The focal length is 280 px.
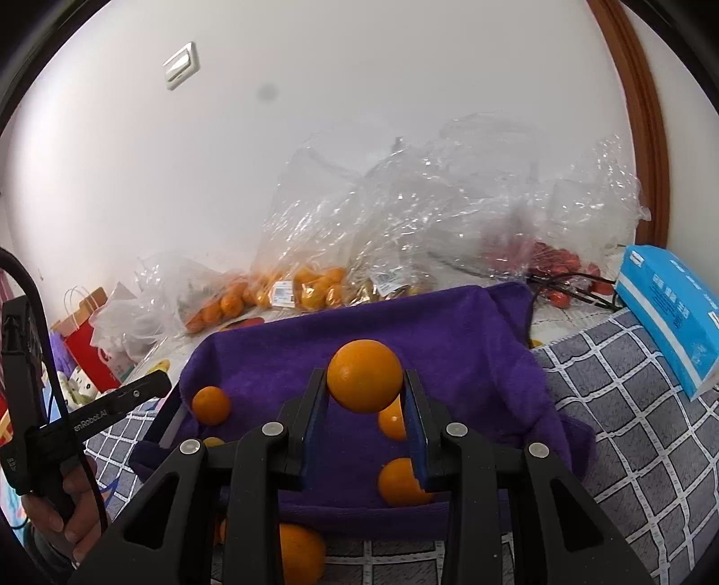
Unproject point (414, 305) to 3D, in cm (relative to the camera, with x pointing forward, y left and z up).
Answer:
(27.4, -4.9, 0.1)

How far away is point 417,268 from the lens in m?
0.306

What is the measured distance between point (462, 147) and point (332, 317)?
0.206m

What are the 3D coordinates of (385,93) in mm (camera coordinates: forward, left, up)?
(311, -29, 306)

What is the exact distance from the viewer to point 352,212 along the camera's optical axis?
0.361m

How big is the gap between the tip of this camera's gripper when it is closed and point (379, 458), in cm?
7.8

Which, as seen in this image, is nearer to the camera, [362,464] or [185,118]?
[362,464]

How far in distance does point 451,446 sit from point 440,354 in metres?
0.170

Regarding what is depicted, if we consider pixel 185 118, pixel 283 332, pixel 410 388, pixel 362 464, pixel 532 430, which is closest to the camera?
pixel 410 388

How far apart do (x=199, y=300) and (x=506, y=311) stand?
43.9 cm

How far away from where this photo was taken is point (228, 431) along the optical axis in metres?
0.216

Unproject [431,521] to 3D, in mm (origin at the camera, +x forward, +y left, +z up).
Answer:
(103, -33, -105)

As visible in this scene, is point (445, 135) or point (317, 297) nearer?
point (445, 135)

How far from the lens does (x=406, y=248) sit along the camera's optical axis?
11.76 inches

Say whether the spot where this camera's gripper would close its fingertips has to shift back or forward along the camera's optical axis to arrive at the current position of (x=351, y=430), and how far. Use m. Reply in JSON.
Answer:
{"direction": "forward", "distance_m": 0.065}

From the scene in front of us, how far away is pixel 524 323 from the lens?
23.7 cm

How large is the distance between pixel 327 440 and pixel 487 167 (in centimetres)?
24.9

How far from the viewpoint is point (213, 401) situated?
220 millimetres

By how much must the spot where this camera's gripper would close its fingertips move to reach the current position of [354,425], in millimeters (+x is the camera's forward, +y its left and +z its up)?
(70, 9, -54)

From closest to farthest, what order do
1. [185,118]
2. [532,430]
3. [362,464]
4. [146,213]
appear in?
[532,430], [362,464], [185,118], [146,213]

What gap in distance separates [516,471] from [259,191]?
48.4cm

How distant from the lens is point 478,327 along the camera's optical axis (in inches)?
9.12

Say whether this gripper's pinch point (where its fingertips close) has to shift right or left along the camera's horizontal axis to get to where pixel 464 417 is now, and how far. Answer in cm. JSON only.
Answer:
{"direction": "right", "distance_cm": 7.0}

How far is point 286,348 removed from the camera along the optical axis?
30.1cm

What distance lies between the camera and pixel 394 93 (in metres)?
0.310

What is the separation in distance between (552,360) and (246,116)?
20.84 inches
